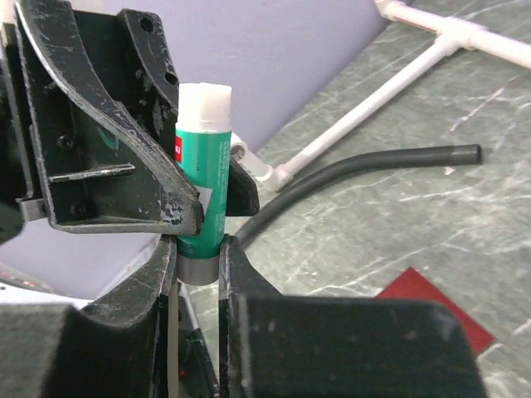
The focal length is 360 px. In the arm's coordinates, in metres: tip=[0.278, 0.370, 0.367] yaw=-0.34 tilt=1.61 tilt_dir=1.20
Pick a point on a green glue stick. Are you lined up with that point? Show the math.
Green glue stick: pixel (202, 128)
Spot straight below the gripper: (206, 242)
Offset right in the image ≈ 0.033 m
Offset up in the image ≈ 0.009 m
Image right, in the arm's axes = (cos(yaw), sin(yaw)) = (cos(-0.34), sin(-0.34)) = (0.943, -0.333)
Image up, in the arm's axes = (-sin(yaw), cos(yaw)) = (0.333, 0.943)
Move = offset right × image right + offset up × image up = 0.033 × (0.943, -0.333) + 0.009 × (0.333, 0.943) = (0.034, -0.003) m
New position = tip + move = (0.278, 0.370) + (0.034, -0.003) = (0.312, 0.367) m
Distance to move = √(0.034² + (-0.003)²) = 0.034 m
Lined up (within 0.02 m)? 0.034 ≥ 0.02, so no
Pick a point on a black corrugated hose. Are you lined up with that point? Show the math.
Black corrugated hose: pixel (459, 155)
Spot straight below the gripper: (206, 242)
Offset right in the image ≈ 0.126 m
Offset up in the image ≈ 0.258 m
Image right, in the arm's axes = (cos(yaw), sin(yaw)) = (cos(-0.34), sin(-0.34)) = (0.943, -0.333)
Image up, in the arm's axes = (-sin(yaw), cos(yaw)) = (0.333, 0.943)
Move = offset right × image right + offset up × image up = 0.126 × (0.943, -0.333) + 0.258 × (0.333, 0.943) = (0.205, 0.201) m
New position = tip + move = (0.278, 0.370) + (0.205, 0.201) = (0.483, 0.571) m
Distance to move = √(0.205² + 0.201²) = 0.287 m
Lined up (within 0.02 m)? 0.287 ≥ 0.02, so no
